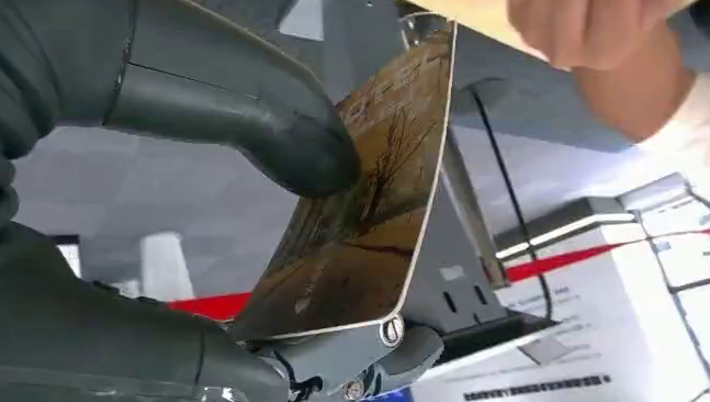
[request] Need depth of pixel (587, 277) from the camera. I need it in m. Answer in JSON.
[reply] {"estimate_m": 4.549}
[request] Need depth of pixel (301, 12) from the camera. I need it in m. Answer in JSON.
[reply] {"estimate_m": 1.335}
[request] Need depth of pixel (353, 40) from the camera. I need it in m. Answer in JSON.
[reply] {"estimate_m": 1.215}
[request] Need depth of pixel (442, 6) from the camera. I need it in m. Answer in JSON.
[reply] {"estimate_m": 0.377}
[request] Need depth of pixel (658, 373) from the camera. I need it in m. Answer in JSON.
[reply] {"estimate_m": 3.984}
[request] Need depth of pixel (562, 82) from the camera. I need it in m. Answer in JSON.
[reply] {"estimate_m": 2.315}
